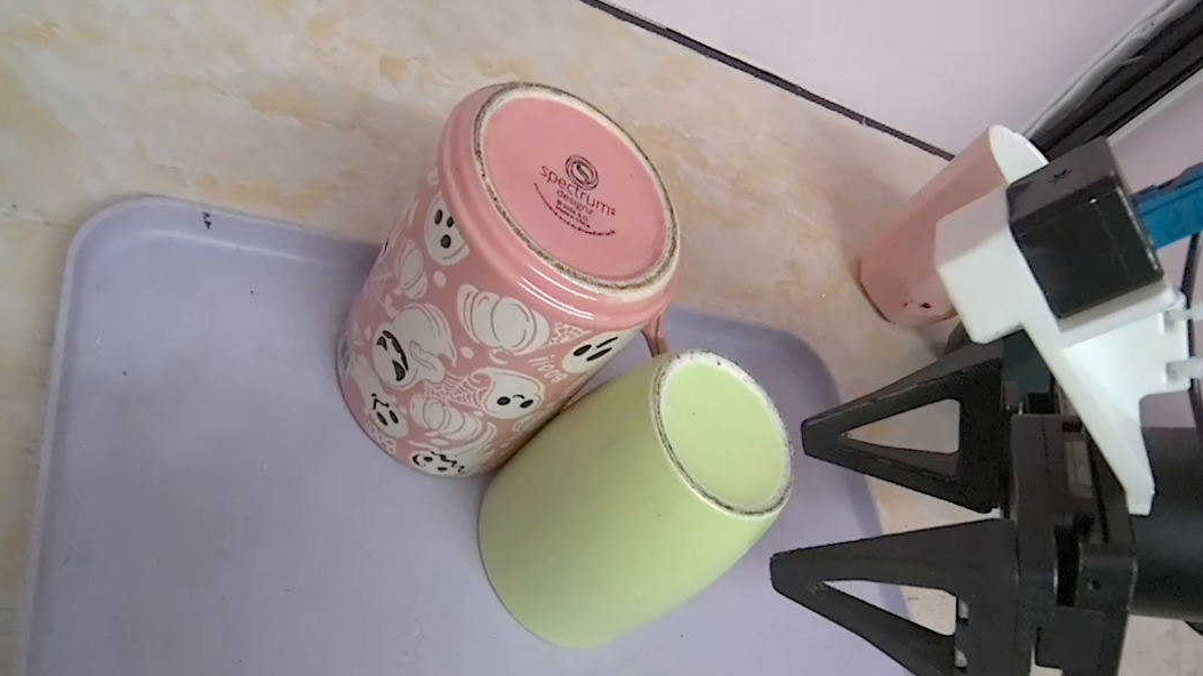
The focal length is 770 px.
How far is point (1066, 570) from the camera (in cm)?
22.2
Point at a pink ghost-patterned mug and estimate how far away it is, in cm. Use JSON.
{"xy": [505, 290], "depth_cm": 21.4}
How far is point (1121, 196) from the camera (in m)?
0.184
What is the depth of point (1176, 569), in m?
0.223
